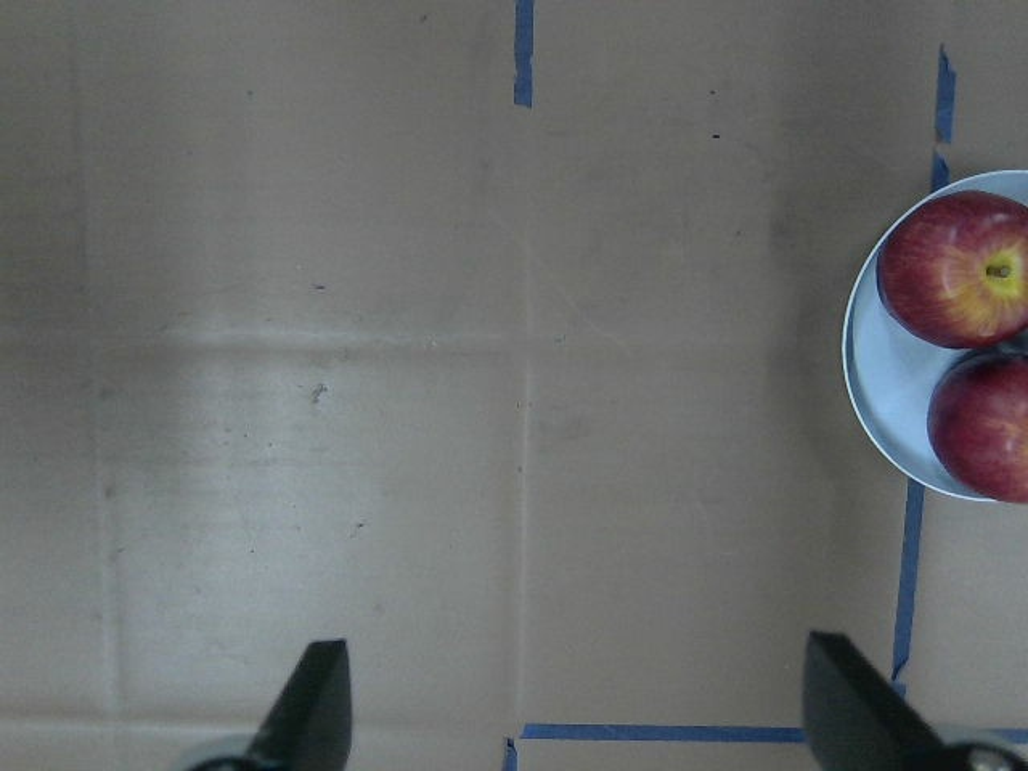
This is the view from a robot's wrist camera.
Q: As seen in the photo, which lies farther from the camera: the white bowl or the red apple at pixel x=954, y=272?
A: The white bowl.
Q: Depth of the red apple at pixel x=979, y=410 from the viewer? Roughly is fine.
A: 377 millimetres.
